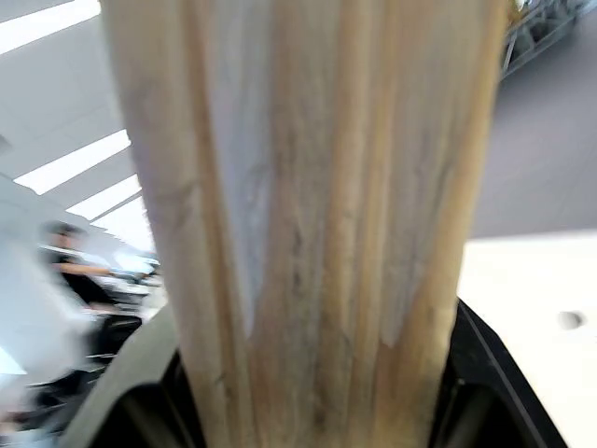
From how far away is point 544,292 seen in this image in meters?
0.334

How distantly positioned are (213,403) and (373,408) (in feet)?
0.109

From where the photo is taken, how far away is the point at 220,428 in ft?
0.201

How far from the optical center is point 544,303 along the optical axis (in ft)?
1.054

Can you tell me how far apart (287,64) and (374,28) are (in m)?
0.012

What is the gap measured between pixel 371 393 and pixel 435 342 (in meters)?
0.017

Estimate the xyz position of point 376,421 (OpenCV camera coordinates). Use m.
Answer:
(0.014, 0.040, 0.061)

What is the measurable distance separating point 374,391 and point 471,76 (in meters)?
0.059

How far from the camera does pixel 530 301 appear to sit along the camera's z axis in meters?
0.335

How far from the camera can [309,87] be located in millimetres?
40

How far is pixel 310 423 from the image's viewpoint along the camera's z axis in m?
0.062

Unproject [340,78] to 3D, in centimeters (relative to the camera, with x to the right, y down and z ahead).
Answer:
(0.4, -2.2, 4.0)

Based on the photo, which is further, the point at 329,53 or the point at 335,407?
the point at 335,407

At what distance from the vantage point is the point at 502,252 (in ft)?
1.424

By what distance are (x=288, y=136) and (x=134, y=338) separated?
5.4 centimetres

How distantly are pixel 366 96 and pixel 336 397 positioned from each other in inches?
2.19

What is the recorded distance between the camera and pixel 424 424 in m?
0.059

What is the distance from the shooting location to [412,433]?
61 millimetres

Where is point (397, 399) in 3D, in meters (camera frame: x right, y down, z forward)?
(0.018, 0.033, 0.059)
